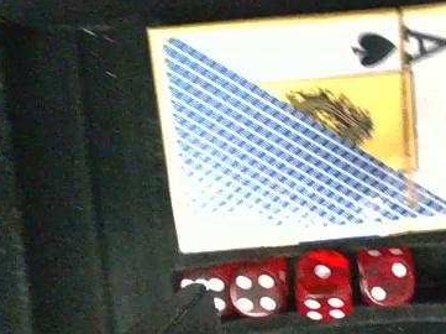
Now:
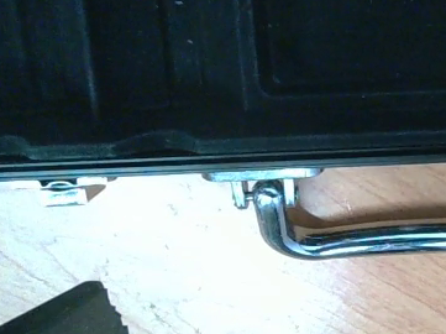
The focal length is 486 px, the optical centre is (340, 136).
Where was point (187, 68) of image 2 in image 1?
out of view
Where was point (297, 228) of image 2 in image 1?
out of view
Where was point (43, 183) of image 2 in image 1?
out of view
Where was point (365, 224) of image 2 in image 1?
out of view
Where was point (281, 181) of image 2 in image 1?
out of view
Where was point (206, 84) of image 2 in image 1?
out of view
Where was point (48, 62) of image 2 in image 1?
out of view
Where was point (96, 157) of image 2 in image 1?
out of view
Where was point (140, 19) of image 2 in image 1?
out of view
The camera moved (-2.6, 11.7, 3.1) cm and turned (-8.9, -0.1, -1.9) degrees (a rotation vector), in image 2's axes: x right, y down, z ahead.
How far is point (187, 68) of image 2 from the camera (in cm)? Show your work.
Match in image 1: out of view, so can't triangulate
Estimated depth: about 15.0 cm
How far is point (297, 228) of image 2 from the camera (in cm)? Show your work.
Match in image 1: out of view, so can't triangulate
Estimated depth: about 16.6 cm
